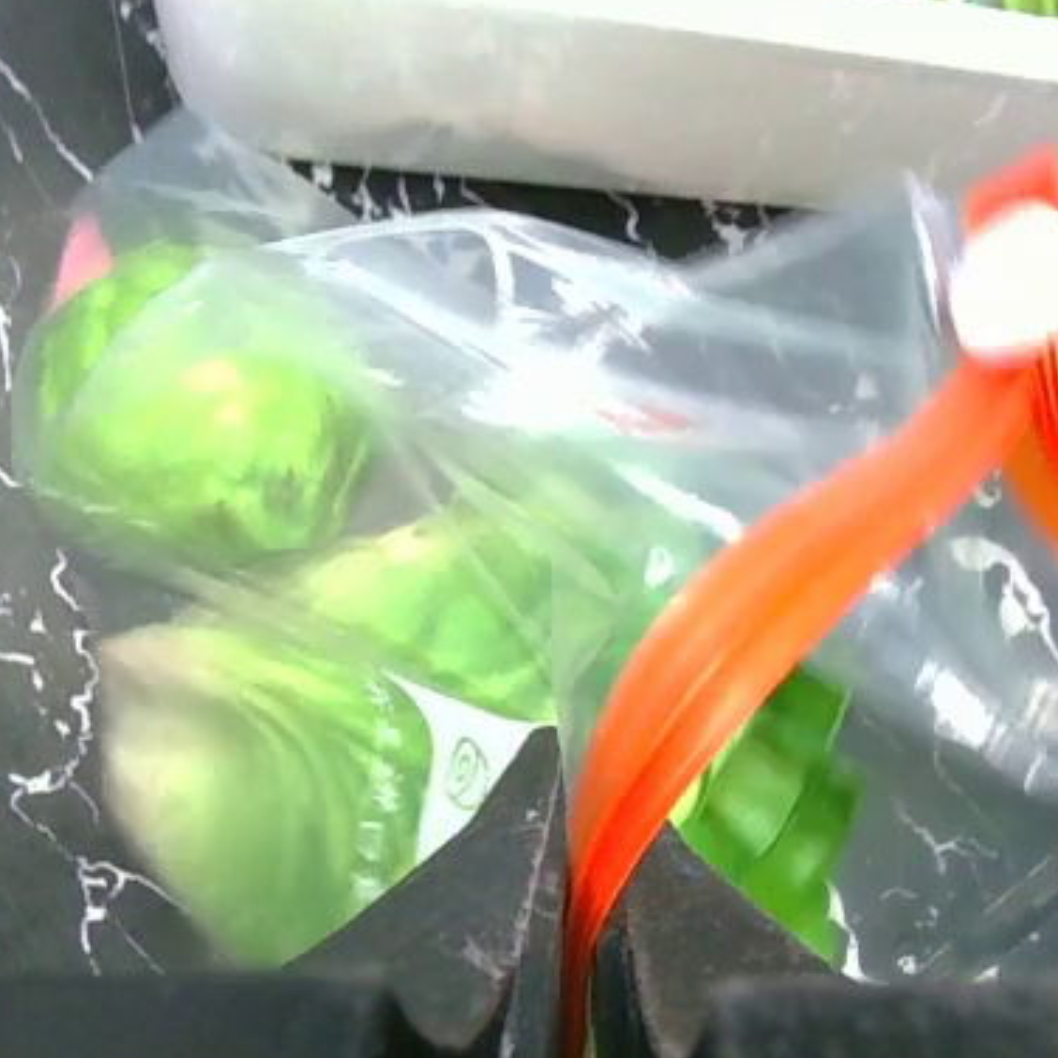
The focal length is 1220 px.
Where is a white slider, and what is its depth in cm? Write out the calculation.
Pixel: (1036, 271)
Opposite edges: (1022, 350), (1054, 208)
Span in pixels = sqrt((1054 - 1022)^2 + (350 - 208)^2) = 146 px
Actual span ≈ 1.6 cm
Depth = focal length * actual span / span in pixels = 1220 * 1.6 / 146 = 13.4 cm
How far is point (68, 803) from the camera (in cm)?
32.9
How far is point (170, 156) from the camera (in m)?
0.353
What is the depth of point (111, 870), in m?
0.331
